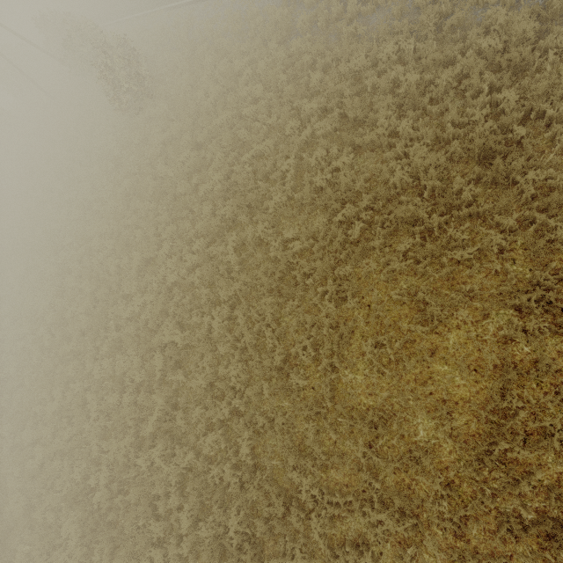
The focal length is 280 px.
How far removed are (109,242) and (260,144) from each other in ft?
28.6

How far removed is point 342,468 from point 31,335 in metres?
17.1

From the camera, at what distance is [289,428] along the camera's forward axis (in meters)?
6.69

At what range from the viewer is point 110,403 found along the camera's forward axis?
10.3 m

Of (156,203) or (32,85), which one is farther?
(32,85)

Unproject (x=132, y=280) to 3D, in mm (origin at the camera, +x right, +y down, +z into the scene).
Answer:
(-6158, -54, 11625)

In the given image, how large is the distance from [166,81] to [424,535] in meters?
21.5

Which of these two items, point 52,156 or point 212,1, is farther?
point 52,156

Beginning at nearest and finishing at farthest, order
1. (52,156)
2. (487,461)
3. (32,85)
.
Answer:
(487,461)
(52,156)
(32,85)

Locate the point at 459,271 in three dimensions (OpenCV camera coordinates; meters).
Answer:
(3.97, -0.23, 6.28)

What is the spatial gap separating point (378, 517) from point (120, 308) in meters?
10.8

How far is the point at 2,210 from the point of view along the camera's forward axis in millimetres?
24562

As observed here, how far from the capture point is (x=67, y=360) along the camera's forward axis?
12844 millimetres

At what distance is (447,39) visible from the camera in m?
8.05

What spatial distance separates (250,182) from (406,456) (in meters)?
8.93

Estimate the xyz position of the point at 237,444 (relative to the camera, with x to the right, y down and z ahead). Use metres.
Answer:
(-1.13, 4.23, 7.29)

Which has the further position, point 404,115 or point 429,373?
point 404,115

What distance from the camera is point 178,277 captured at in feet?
35.2

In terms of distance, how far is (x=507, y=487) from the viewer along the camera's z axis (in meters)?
4.83

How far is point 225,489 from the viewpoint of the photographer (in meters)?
7.45

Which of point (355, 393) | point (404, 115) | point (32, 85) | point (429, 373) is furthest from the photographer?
point (32, 85)

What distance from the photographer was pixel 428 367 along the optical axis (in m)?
6.03
